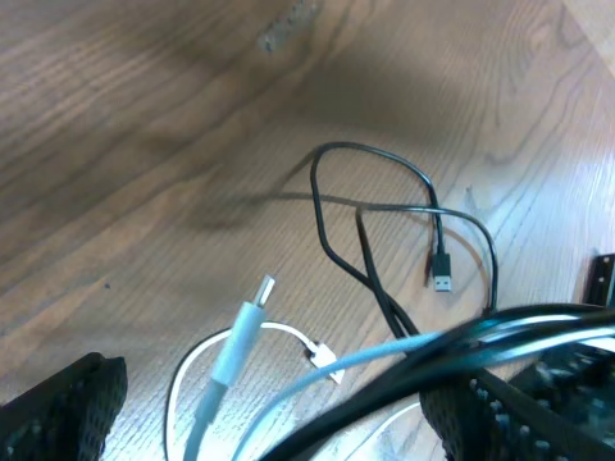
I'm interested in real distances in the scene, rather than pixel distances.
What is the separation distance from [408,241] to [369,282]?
0.189 ft

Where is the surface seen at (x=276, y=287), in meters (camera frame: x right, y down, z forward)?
(-0.021, 0.038, 0.278)

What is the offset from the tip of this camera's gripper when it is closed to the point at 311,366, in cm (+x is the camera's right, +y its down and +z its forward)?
(1.1, 5.7, 18.4)

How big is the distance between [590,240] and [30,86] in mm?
593

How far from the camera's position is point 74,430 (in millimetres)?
76

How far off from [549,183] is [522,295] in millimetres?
162

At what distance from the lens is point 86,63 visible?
24.2 centimetres

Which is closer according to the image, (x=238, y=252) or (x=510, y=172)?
(x=238, y=252)

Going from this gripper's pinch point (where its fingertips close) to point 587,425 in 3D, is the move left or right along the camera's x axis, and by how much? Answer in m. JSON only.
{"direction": "right", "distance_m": 0.073}

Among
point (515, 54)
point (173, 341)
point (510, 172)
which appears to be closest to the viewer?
point (173, 341)

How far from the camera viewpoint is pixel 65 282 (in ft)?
0.688

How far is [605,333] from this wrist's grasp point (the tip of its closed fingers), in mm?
75

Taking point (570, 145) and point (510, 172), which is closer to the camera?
point (510, 172)

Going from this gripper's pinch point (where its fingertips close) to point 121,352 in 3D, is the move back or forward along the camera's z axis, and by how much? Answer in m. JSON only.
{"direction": "forward", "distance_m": 0.122}

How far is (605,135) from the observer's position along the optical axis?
2.075 ft

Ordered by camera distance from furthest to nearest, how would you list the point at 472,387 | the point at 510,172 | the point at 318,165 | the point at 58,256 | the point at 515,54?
the point at 515,54 → the point at 510,172 → the point at 318,165 → the point at 58,256 → the point at 472,387

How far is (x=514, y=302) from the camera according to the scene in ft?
1.367

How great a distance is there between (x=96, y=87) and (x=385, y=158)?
231 millimetres

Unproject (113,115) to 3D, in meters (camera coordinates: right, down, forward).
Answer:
(-0.118, -0.070, 0.244)

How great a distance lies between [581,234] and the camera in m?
0.520

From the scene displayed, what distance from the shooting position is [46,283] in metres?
0.204

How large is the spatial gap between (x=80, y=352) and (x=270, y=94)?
8.59 inches

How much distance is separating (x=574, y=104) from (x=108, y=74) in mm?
612

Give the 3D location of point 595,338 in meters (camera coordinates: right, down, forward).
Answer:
(0.065, 0.025, 0.099)

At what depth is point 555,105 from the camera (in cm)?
56.9

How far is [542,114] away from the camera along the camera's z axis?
0.543m

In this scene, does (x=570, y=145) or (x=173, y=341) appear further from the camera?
(x=570, y=145)
